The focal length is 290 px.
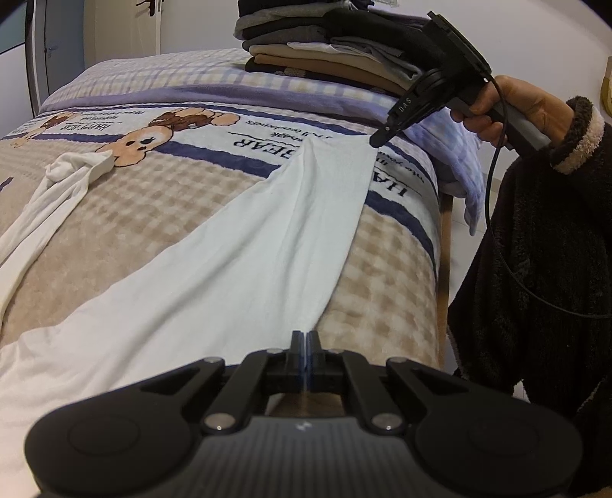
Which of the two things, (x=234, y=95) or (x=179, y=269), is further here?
(x=234, y=95)

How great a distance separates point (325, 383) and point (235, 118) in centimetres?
45.3

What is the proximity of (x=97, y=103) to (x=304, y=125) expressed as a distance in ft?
2.299

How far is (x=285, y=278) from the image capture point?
0.197 m

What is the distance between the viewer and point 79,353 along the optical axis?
0.130m

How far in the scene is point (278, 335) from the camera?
0.165 metres

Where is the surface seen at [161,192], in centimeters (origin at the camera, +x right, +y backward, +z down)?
(-14.6, -26.1, -7.9)

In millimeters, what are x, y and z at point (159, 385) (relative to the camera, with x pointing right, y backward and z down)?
(-44, -75, 35)

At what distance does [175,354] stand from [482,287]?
0.334 meters

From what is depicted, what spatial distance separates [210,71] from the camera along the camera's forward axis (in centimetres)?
49.0

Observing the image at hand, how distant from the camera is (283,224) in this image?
0.236 meters

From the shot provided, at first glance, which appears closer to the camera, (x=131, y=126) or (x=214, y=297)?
(x=214, y=297)

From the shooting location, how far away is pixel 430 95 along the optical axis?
0.763 feet

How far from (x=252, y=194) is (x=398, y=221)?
0.144 meters

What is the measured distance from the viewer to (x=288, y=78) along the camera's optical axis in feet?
1.507

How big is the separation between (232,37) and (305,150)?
1.626 metres

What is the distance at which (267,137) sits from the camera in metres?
0.368

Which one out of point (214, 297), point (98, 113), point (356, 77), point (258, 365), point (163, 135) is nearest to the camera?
point (258, 365)

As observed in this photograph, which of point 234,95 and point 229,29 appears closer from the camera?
point 234,95

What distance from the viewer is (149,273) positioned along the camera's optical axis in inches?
7.17

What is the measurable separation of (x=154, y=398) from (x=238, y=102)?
1.870ft

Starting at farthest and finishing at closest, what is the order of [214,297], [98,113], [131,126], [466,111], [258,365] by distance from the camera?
[98,113] > [131,126] > [466,111] > [214,297] > [258,365]

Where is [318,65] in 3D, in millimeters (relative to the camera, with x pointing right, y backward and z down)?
(28, -450, -393)
